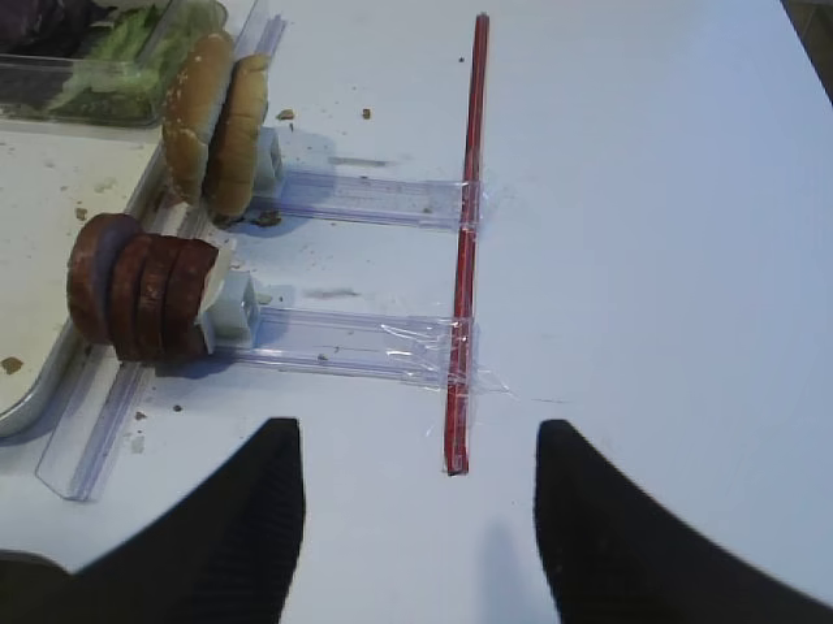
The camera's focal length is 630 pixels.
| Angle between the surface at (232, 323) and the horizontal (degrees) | 88 |
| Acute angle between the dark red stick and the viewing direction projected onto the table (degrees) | 3 |
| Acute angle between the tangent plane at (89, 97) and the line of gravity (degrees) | 3 |
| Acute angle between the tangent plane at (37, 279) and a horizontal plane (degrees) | 0 |
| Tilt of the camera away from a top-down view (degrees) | 35 |
